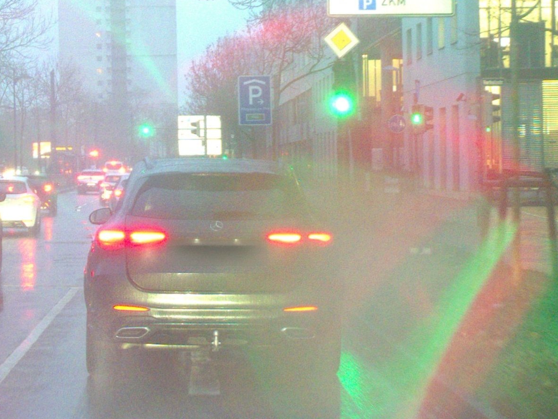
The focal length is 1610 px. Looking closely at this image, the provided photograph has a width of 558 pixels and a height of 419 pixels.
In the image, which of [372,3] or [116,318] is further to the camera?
[372,3]

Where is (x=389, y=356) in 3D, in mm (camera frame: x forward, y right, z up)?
(10773, 738, -970)

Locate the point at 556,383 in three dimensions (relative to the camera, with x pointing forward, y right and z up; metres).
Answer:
(9.78, 1.67, -1.04)

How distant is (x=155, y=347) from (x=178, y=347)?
15cm

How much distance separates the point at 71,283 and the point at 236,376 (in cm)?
125

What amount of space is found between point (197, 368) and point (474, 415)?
1.83 meters

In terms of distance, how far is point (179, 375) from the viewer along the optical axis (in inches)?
421

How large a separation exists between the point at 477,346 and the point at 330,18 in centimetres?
1395

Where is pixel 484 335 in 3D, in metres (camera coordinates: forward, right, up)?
(12.39, 1.57, -0.96)

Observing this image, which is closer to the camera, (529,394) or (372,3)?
(529,394)

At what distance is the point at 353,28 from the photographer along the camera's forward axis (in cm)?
2500

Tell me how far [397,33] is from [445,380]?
48.0 ft

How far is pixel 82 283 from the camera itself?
10.6m

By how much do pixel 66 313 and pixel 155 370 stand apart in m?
0.70

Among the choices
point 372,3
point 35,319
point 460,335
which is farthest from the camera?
point 372,3

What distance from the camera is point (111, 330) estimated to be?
1069 centimetres

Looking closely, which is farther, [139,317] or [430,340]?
[430,340]

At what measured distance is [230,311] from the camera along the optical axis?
10.7 m

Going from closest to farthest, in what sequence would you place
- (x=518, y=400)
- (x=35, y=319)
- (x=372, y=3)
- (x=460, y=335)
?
1. (x=518, y=400)
2. (x=35, y=319)
3. (x=460, y=335)
4. (x=372, y=3)

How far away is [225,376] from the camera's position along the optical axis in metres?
10.7

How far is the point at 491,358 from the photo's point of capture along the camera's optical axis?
37.2ft

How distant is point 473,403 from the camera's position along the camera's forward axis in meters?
10.1

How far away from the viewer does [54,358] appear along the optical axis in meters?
10.7
